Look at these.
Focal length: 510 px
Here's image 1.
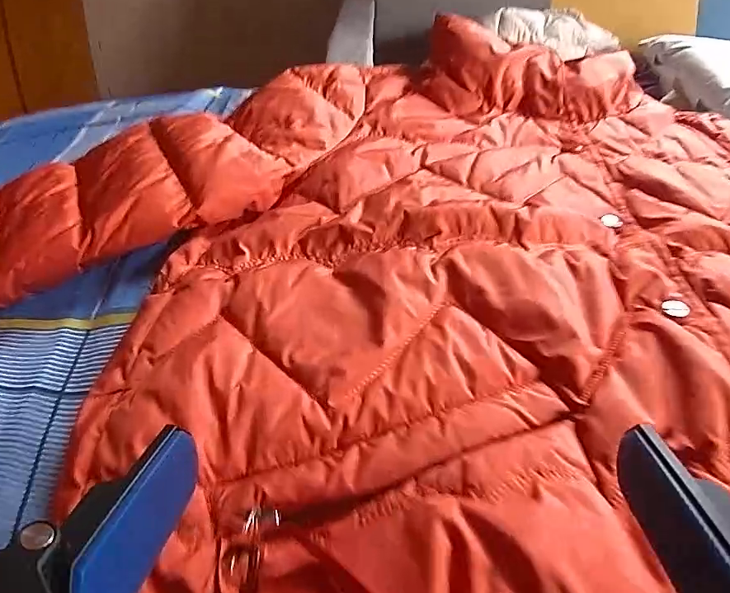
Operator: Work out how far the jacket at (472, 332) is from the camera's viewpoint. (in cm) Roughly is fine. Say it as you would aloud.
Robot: twenty centimetres
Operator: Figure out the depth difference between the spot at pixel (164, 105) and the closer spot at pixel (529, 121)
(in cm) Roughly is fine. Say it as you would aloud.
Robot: seven centimetres
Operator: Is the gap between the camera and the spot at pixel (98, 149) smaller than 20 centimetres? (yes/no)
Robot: no
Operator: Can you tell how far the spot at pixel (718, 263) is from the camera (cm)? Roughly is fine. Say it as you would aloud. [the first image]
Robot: twenty-three centimetres
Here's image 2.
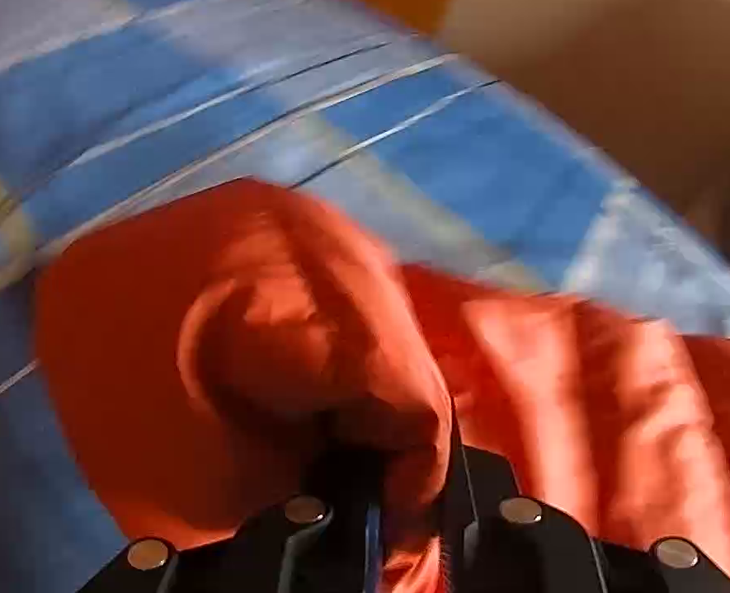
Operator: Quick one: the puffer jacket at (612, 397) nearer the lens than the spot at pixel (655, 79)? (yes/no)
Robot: yes
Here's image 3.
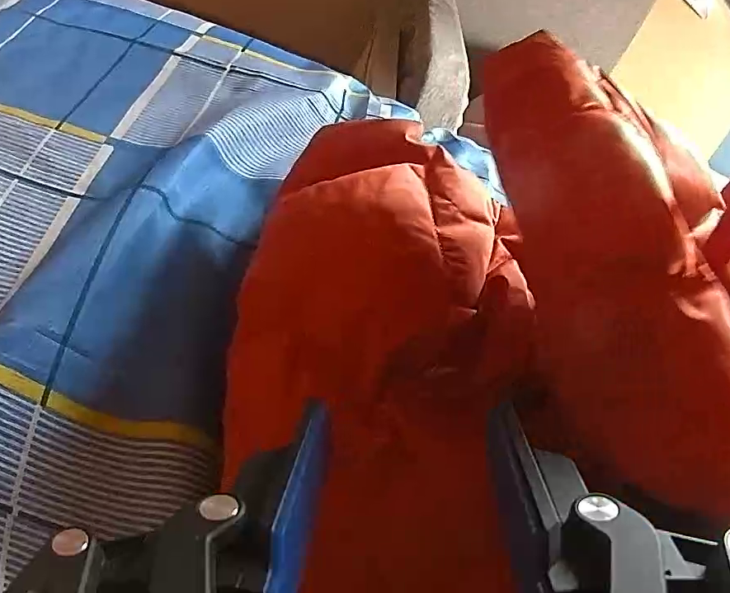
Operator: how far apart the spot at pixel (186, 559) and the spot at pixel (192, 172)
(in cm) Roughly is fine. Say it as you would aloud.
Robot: twenty-two centimetres
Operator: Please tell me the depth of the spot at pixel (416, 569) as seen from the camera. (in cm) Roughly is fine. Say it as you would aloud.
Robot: thirteen centimetres
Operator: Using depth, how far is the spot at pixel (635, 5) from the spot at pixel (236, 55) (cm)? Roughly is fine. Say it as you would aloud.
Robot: eighty-eight centimetres
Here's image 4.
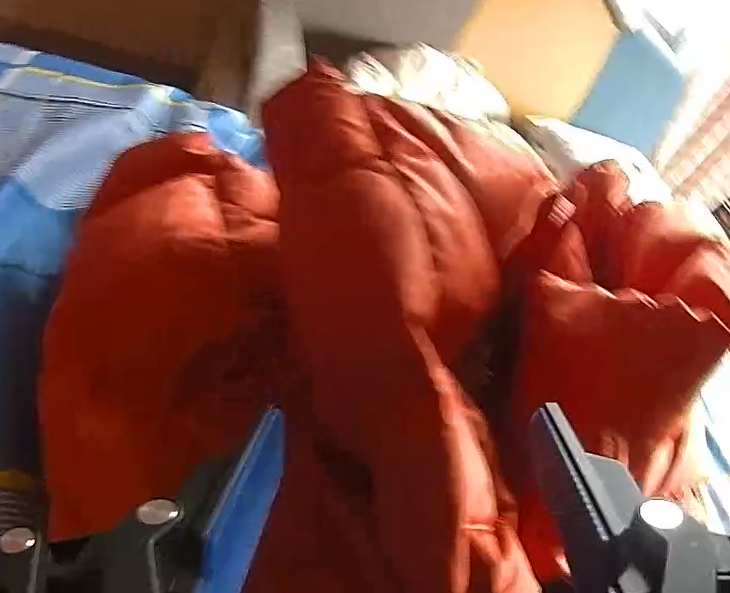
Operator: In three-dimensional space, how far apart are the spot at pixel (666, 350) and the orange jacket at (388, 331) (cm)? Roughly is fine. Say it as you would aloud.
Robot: nine centimetres
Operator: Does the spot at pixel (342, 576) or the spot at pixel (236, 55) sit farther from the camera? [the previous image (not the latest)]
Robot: the spot at pixel (236, 55)
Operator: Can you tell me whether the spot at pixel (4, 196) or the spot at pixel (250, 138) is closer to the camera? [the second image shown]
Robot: the spot at pixel (4, 196)
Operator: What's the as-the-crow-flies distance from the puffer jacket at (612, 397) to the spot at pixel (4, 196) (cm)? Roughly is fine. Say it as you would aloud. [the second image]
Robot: twenty-five centimetres
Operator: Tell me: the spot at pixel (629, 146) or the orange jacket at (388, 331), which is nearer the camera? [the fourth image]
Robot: the orange jacket at (388, 331)
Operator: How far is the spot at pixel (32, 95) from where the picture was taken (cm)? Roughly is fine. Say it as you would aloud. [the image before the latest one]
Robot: twenty-four centimetres
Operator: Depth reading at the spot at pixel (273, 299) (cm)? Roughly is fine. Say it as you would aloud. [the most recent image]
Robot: eighteen centimetres
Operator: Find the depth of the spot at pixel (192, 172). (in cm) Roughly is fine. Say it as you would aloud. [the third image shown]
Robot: twenty-five centimetres
